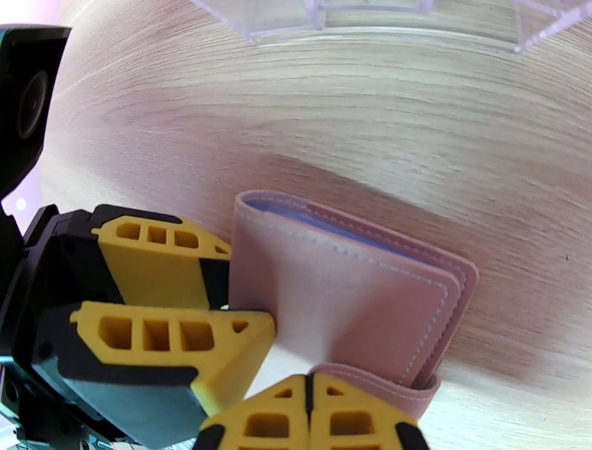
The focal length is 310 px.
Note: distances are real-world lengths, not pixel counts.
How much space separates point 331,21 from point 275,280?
0.09 metres

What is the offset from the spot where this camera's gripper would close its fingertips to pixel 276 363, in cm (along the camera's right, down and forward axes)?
(-1.4, 0.0, 1.9)

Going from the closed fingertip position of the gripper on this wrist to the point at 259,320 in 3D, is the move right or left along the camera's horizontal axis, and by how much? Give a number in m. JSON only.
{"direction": "left", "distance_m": 0.017}

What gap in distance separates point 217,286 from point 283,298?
0.03 m

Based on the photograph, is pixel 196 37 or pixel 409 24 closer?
pixel 409 24

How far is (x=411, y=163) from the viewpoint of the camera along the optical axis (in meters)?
0.08

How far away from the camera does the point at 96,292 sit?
101 mm

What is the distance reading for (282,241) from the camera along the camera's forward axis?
91 mm

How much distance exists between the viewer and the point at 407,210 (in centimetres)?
8.7

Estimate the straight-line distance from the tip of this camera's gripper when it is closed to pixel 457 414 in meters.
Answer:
0.06

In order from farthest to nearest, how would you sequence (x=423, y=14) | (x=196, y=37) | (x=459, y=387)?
(x=196, y=37) → (x=459, y=387) → (x=423, y=14)

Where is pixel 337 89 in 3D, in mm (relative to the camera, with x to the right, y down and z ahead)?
(9, -44, 88)

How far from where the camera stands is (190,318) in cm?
8.4

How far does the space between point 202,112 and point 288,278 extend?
0.08 m

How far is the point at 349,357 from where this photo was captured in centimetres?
9.1

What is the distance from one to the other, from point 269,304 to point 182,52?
0.12 metres

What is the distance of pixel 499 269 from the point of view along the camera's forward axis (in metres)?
0.07

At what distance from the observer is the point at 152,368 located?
2.53 inches

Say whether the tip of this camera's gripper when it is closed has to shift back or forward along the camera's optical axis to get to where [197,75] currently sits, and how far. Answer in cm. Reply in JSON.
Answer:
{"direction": "forward", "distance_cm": 2.5}

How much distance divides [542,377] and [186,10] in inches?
8.36

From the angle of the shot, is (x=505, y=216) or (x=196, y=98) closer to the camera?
(x=505, y=216)

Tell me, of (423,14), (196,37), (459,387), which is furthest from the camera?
(196,37)

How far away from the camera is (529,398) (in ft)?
0.25

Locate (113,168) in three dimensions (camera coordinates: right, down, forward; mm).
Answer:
(-128, -42, 173)

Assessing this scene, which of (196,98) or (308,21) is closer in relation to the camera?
(308,21)

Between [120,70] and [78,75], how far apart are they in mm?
110

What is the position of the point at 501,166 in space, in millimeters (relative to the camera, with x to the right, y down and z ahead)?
(52, -18, 69)
